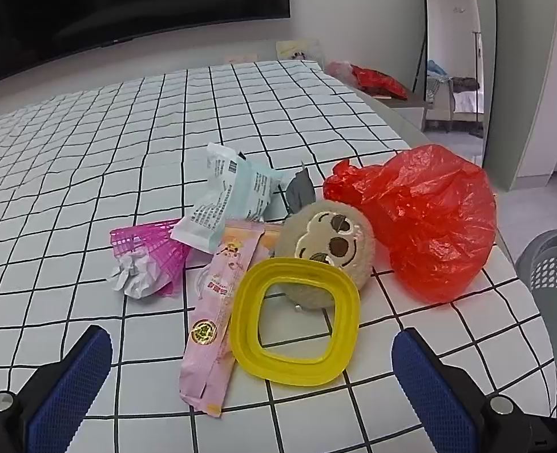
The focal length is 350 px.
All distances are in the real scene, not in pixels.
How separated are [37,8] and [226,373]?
152.0 cm

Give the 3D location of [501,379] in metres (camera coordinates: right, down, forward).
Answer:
(0.150, 0.100, 0.182)

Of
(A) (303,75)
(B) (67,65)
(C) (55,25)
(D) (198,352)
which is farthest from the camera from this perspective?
(B) (67,65)

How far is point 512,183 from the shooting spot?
4.959 ft

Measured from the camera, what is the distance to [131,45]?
1.209 metres

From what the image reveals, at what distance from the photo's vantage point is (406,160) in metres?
0.242

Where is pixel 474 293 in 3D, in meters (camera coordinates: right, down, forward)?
(0.151, 0.050, 0.236)

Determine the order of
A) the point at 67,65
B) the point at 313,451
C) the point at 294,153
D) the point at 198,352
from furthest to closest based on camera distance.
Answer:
the point at 67,65 > the point at 294,153 > the point at 198,352 > the point at 313,451

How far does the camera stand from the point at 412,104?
4.495 ft

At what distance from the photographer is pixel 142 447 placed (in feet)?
0.524

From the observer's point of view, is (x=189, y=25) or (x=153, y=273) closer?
(x=153, y=273)

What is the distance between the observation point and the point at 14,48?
3.312ft

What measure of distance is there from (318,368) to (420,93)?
5.138 ft

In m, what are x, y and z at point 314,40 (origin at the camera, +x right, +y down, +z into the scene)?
(0.164, -0.795, 1.351)

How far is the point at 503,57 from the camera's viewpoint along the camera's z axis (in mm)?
1293

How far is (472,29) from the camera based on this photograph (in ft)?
4.036

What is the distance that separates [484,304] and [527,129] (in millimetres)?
1594

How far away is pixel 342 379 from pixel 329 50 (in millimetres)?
1483

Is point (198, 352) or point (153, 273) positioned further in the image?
point (153, 273)

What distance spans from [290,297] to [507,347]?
163 millimetres

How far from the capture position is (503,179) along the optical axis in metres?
1.556

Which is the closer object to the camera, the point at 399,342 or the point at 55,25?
the point at 399,342

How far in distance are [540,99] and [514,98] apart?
155 millimetres
